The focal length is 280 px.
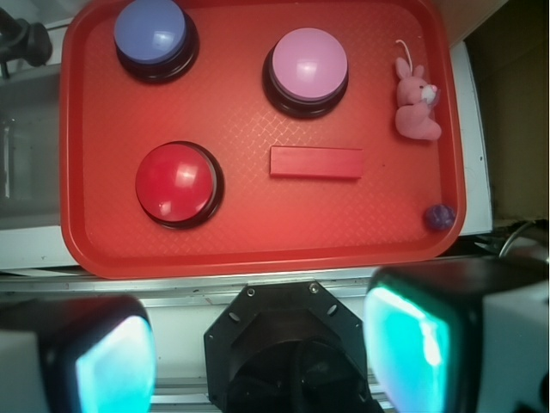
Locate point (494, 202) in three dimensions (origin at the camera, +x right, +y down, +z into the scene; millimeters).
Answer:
(260, -9, 297)

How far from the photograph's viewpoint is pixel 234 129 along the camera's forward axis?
0.291 m

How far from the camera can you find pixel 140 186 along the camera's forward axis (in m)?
0.258

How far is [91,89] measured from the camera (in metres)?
0.291

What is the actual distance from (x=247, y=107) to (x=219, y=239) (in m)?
0.139

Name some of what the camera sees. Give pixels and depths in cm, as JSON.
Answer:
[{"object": "red button", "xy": [178, 181], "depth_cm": 25.1}, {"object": "purple button", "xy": [152, 32], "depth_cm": 26.3}, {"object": "pink plush toy", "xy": [417, 107], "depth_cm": 26.4}, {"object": "red tray", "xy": [259, 242], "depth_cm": 28.6}, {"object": "tiny purple ball", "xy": [438, 218], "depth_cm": 27.6}, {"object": "red block", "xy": [315, 163], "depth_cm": 27.8}]

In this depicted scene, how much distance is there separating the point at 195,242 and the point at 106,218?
3.72 inches

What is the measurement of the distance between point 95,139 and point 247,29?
19.9 cm

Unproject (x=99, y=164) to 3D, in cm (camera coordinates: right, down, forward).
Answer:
(-16.7, -4.7, 28.7)

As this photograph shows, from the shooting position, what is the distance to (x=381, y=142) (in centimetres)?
29.4

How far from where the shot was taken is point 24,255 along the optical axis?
28.7 cm

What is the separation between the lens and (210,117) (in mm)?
291

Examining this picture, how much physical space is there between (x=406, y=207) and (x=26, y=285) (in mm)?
412

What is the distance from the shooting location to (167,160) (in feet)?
0.830

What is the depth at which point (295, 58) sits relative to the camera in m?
0.254
